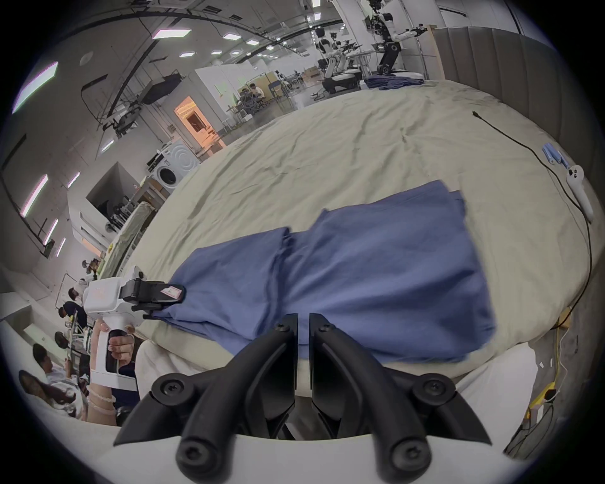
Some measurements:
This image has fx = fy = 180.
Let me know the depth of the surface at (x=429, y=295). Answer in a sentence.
Its depth is about 12.1 cm.

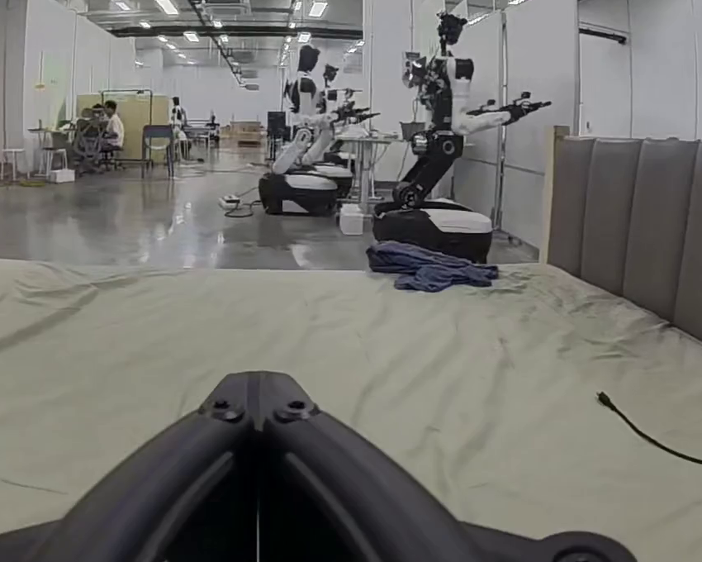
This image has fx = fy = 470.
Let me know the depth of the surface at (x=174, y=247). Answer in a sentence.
Its depth is about 315.4 cm.

